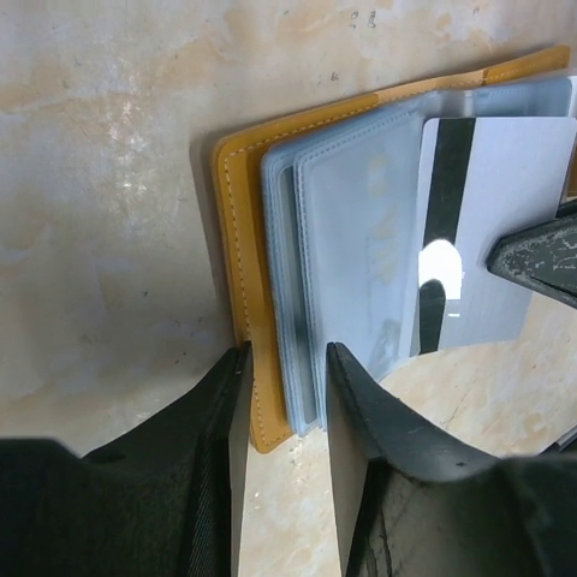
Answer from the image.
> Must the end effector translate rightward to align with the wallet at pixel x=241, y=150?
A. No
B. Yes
A. No
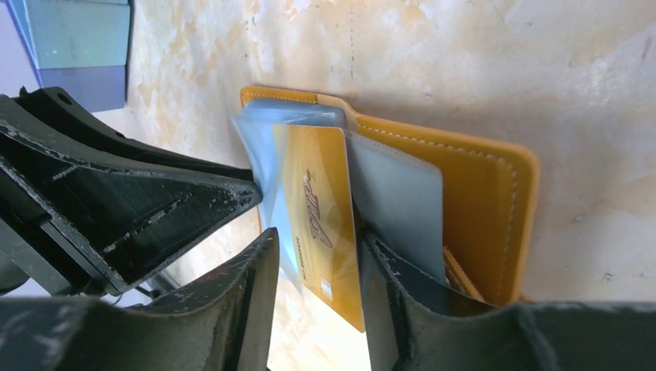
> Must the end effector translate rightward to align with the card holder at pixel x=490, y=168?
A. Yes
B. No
A. Yes
